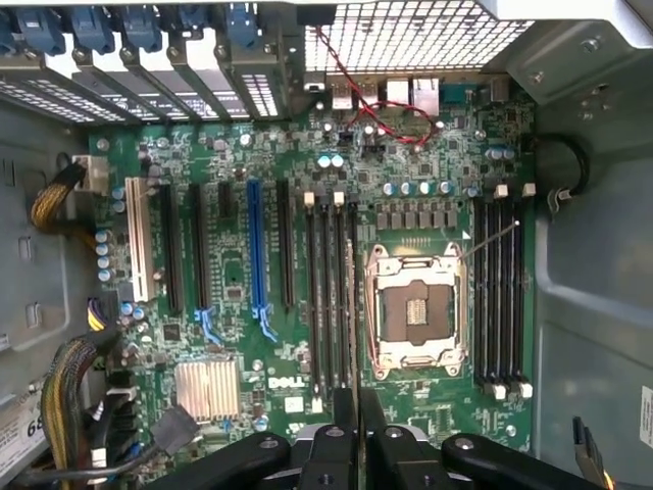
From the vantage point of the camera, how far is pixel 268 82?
20.4 cm

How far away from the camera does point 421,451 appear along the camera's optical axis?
98mm

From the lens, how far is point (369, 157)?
29.2cm

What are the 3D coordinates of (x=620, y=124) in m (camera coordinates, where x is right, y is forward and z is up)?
(0.159, 0.214, 0.068)

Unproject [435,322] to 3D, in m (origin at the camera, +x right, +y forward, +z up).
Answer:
(0.082, 0.302, -0.054)

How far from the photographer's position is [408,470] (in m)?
0.088

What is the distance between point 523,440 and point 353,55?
1.020 ft

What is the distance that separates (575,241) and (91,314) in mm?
322

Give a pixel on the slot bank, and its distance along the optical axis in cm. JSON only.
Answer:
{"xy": [329, 297], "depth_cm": 29.6}

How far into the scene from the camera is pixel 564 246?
10.79 inches

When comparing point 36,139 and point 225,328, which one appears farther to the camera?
point 225,328

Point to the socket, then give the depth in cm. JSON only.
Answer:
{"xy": [413, 317], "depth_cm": 30.1}

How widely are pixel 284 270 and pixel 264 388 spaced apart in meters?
0.093

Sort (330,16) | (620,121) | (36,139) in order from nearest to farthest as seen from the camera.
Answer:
(330,16), (620,121), (36,139)

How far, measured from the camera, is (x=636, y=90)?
0.197 meters

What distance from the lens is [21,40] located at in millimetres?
169

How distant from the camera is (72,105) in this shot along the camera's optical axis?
0.230 metres

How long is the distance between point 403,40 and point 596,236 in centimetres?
16.4

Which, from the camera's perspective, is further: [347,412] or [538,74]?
[538,74]
